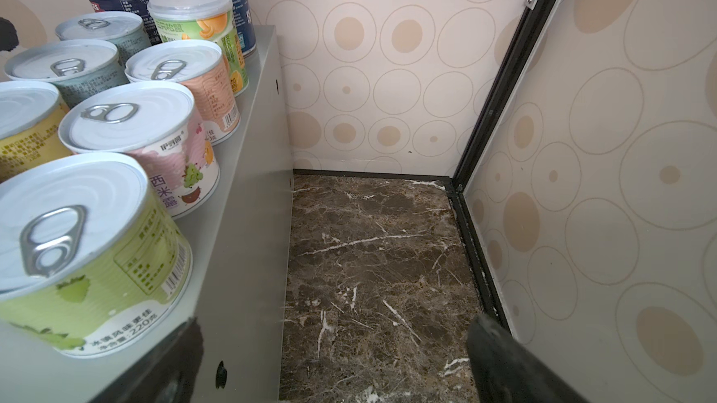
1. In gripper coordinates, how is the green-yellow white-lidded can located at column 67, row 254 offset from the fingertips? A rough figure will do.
Left 4 inches, up 1 inch and forward 1 inch.
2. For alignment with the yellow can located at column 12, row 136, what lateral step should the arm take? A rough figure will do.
Left 7 inches.
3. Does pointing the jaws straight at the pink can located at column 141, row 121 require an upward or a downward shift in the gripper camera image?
Up.
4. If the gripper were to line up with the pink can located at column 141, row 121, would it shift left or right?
Left.
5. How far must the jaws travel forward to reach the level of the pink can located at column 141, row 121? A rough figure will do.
Approximately 4 inches.
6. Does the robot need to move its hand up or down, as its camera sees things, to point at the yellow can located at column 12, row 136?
Up.
